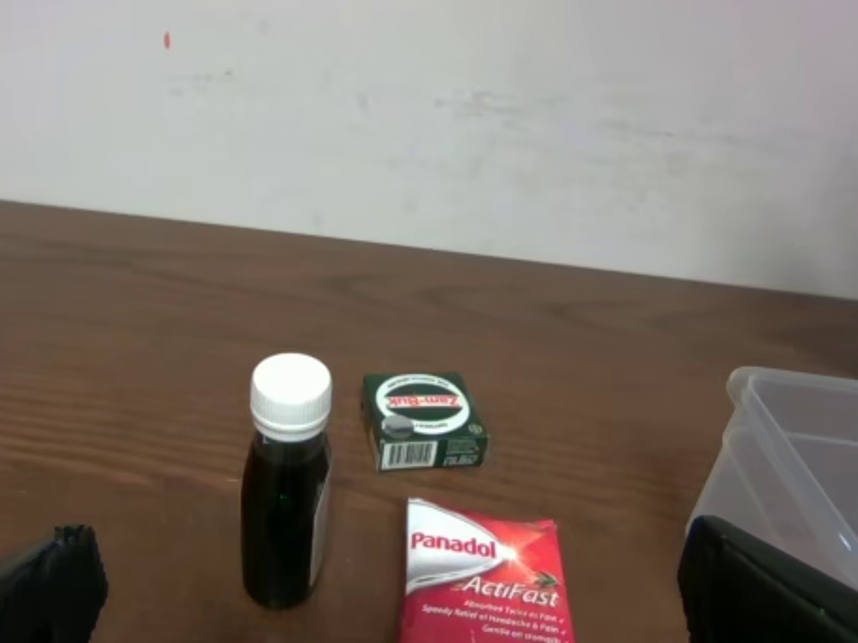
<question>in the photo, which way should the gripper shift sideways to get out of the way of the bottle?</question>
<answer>Right.</answer>
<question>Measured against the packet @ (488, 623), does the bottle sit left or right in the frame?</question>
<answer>Left.</answer>
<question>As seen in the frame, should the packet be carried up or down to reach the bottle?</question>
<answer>Up.</answer>
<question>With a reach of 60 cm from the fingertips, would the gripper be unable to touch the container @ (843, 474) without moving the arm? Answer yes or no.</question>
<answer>No.</answer>
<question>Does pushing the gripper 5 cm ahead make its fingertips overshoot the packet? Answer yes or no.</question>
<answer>No.</answer>
